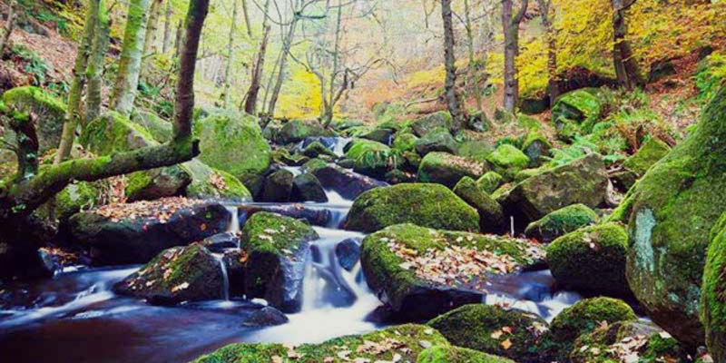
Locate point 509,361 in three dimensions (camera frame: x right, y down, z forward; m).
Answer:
(0.96, 1.18, 3.09)

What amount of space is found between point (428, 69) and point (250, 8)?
39.1 feet

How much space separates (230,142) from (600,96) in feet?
36.5

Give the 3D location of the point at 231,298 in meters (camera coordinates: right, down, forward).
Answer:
(-1.81, 1.61, 6.50)

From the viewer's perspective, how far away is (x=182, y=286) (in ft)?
20.4

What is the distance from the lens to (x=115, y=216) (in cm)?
746

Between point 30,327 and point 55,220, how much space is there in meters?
1.73

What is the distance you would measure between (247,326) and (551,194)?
228 inches

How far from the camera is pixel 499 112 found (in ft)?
55.1

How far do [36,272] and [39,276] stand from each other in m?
0.06

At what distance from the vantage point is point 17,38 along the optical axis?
13039 mm

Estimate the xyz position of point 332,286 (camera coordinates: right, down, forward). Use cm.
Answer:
(-44, 151, 679)

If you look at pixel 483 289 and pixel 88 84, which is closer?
pixel 483 289

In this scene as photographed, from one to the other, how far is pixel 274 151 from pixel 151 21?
5.40 meters

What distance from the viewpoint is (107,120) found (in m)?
9.43

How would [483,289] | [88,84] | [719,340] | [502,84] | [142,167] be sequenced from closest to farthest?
[719,340]
[142,167]
[483,289]
[88,84]
[502,84]

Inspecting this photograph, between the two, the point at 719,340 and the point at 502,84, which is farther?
the point at 502,84

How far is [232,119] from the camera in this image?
493 inches

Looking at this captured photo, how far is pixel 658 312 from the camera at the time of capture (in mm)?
2500

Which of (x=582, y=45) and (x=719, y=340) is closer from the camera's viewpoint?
(x=719, y=340)

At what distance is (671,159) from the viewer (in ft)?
9.50

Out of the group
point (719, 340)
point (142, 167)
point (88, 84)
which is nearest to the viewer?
point (719, 340)

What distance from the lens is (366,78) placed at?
1352 inches
